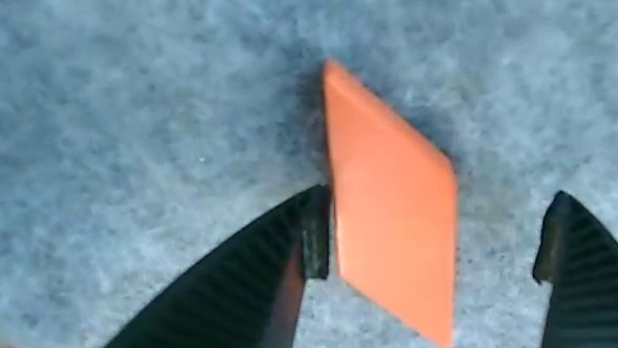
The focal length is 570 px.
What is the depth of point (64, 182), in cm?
12.2
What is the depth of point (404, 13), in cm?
10.8
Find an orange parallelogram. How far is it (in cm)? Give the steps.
Location: (395, 186)
Opposite edges: (336, 209), (456, 199)
Apparent size = √((456 - 336)² + (209 - 199)²) = 120 px
Real size ≈ 2.4 cm
Distance from the camera = focal length × real size / apparent size = 570 × 2.4 / 120 = 11.4 cm
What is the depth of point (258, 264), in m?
0.099
